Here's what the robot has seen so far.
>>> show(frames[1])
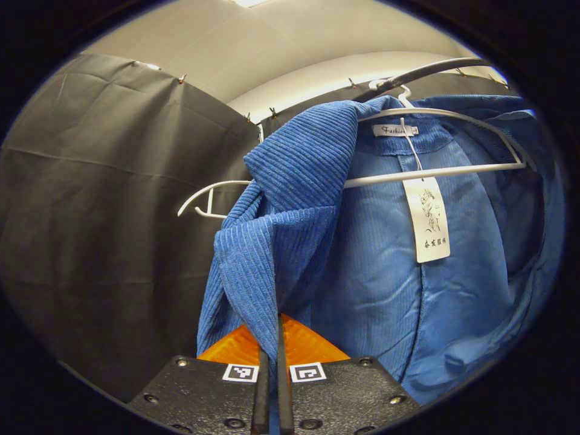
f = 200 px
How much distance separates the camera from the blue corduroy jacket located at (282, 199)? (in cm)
12.9

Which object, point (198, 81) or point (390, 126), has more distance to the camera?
point (198, 81)

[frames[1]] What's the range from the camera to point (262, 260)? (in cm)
10.9

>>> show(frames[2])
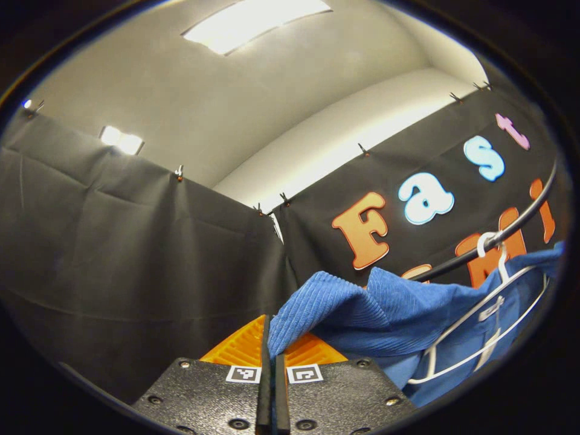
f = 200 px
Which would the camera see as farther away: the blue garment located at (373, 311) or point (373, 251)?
point (373, 251)

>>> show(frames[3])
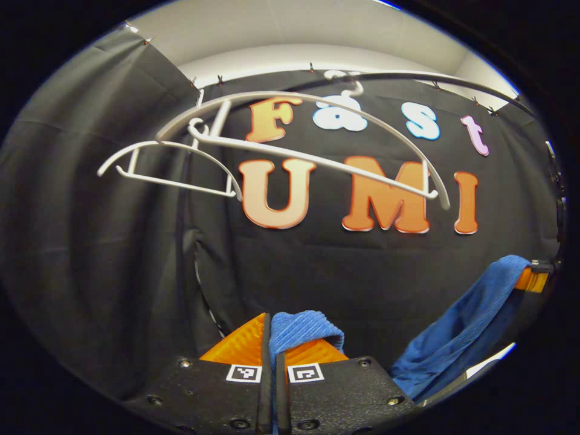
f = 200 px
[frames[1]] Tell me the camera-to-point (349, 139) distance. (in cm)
13.0

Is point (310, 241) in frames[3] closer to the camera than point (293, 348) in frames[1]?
no

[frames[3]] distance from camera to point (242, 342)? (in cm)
8.9

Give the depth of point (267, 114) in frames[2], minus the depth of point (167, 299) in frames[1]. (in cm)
143.8

